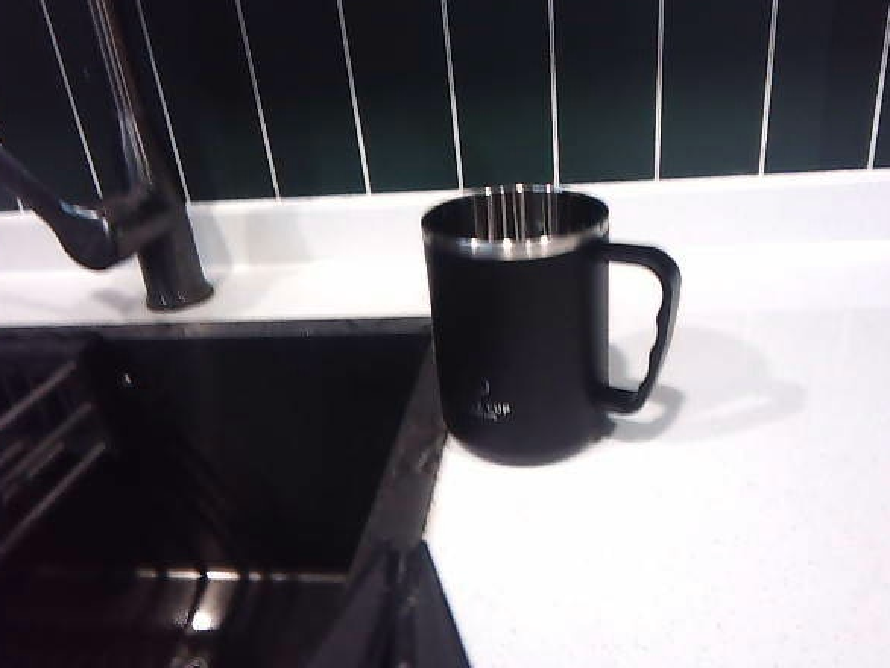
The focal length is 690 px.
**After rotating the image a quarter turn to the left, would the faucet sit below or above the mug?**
Below

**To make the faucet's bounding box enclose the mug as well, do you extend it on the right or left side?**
Right

